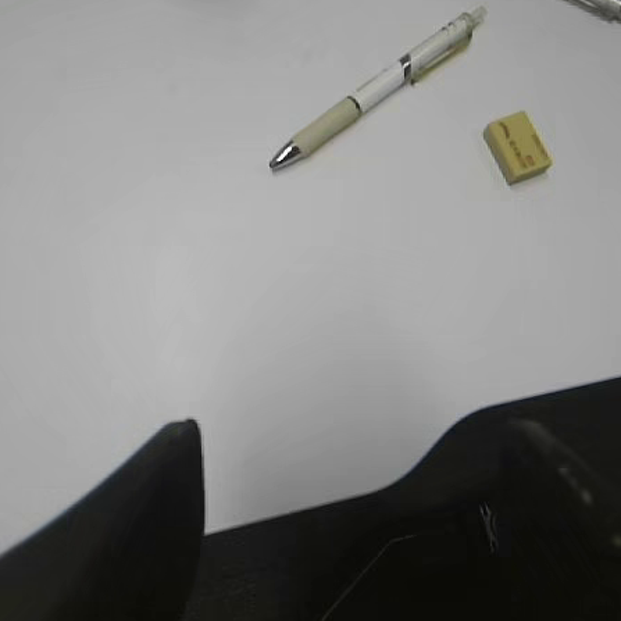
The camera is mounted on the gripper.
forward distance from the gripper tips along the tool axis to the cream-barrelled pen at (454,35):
28.5 cm
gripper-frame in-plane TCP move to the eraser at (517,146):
right by 8.7 cm / up by 1.8 cm
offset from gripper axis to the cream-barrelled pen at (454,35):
right by 5.9 cm / up by 6.9 cm
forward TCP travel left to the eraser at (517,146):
24.5 cm
